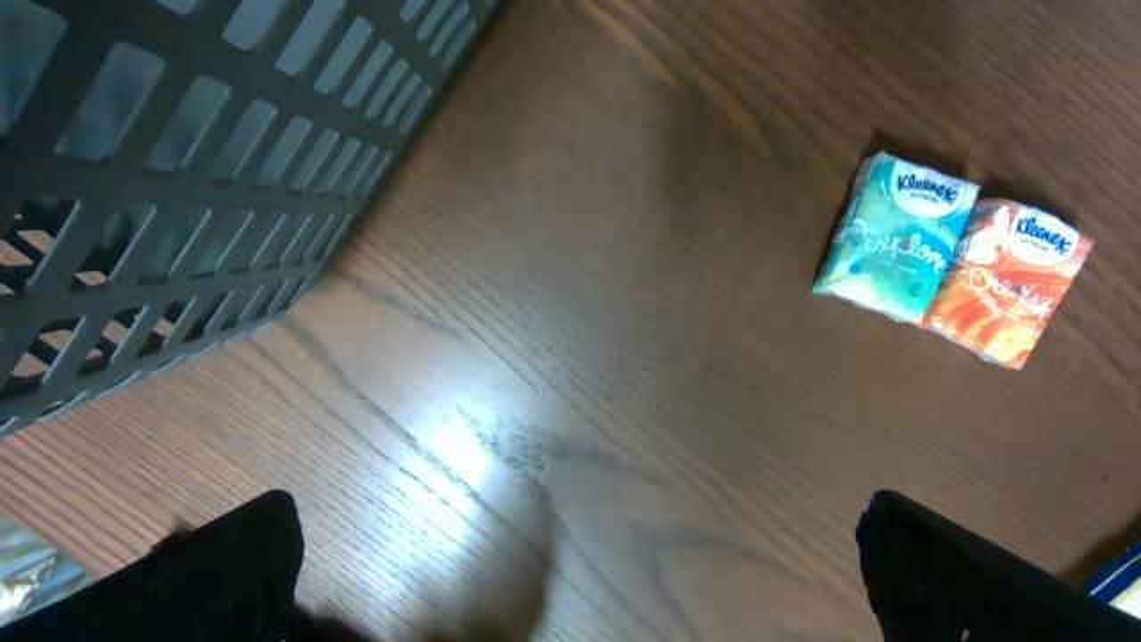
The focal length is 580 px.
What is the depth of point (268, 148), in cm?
18.8
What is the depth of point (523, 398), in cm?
33.3
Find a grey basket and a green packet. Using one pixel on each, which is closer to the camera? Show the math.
Grey basket: pixel (211, 118), depth ≈ 15.1 cm
Green packet: pixel (888, 261), depth ≈ 28.4 cm
Depths: 15.1 < 28.4
Closer: grey basket
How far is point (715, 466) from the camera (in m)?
0.330
